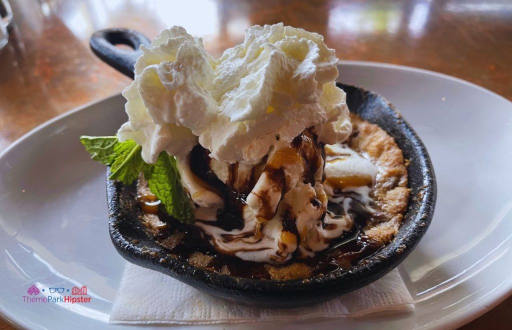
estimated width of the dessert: 0.15 m.
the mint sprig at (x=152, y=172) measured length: 0.07 m.
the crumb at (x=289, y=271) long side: 0.02 m.
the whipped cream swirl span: 0.10 m.
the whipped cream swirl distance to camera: 0.26 m.
